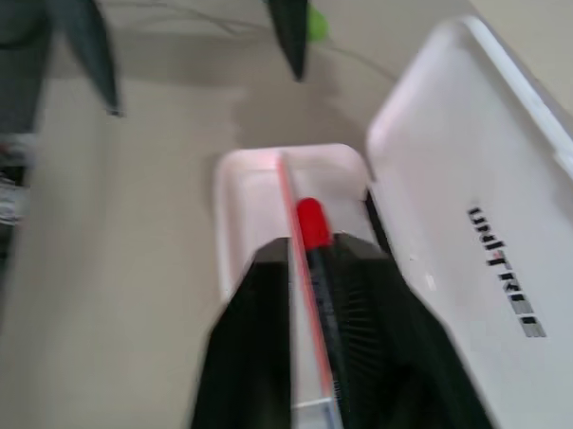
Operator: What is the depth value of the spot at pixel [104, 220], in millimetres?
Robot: 218 millimetres.
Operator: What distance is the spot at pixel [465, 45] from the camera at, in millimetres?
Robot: 160 millimetres.
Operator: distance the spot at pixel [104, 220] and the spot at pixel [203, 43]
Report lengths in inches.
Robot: 7 inches.
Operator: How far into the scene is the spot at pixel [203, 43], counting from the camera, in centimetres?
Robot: 31 centimetres.
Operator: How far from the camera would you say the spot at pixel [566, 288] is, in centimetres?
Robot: 13 centimetres.
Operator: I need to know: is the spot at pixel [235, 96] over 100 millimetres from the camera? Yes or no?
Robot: Yes.
